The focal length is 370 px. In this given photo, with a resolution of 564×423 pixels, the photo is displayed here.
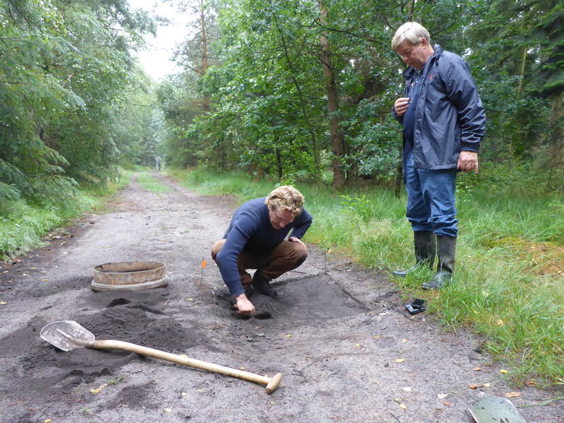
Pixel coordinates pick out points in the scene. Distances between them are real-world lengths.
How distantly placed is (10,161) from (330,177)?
9240 millimetres

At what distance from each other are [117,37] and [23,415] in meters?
14.2

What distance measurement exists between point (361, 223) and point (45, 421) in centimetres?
457

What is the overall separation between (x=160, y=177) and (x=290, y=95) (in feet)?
77.3

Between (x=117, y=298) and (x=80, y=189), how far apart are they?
10.3 meters

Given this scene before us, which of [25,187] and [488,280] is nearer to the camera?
[488,280]

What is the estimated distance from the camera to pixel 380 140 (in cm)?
703

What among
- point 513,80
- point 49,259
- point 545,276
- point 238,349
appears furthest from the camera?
point 513,80

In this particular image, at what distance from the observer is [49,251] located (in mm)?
5797

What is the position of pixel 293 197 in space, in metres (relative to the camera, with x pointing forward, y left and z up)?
(3.17, -0.10, 0.12)

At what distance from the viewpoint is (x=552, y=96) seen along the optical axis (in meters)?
7.48

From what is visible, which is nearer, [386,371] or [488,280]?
[386,371]

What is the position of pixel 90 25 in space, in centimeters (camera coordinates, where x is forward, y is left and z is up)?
(1045, 540, 525)

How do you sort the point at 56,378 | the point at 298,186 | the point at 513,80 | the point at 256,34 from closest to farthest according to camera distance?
the point at 56,378 → the point at 513,80 → the point at 256,34 → the point at 298,186

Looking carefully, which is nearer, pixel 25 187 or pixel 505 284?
pixel 505 284

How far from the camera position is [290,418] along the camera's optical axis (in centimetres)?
192

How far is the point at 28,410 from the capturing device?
1.92m

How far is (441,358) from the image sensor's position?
244 cm

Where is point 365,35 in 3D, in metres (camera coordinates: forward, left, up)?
(7.35, -1.65, 3.49)

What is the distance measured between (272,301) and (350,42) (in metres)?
5.85

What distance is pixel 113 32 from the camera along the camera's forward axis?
13.1 metres

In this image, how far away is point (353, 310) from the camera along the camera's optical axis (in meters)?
3.37

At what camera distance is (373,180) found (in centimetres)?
1008
